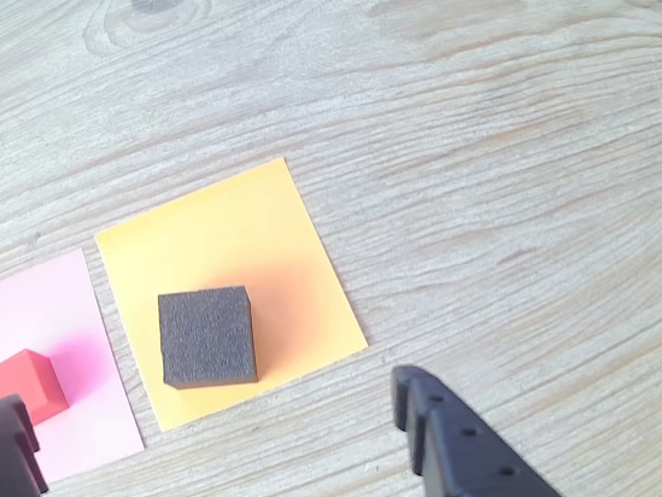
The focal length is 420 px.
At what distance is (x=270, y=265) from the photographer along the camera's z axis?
35.5 centimetres

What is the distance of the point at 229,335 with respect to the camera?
0.305 m

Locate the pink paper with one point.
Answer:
[45, 305]

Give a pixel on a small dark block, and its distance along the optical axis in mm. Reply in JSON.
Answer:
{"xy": [208, 337], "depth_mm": 305}

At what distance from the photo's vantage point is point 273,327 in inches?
13.41

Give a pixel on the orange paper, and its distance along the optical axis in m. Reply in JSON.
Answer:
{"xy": [251, 257], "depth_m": 0.358}

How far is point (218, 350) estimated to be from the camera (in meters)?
0.303

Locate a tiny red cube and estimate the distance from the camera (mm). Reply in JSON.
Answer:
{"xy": [27, 385], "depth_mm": 312}

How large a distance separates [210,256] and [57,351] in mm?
142

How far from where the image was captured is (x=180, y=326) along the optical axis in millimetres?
307

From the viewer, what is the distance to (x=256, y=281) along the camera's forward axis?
351 millimetres

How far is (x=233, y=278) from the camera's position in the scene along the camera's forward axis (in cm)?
35.3

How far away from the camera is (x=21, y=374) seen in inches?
12.42

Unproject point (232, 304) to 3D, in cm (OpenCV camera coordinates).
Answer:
(-7.3, 4.1, 31.0)

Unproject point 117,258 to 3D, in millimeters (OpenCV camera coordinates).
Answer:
(-184, 9, 365)
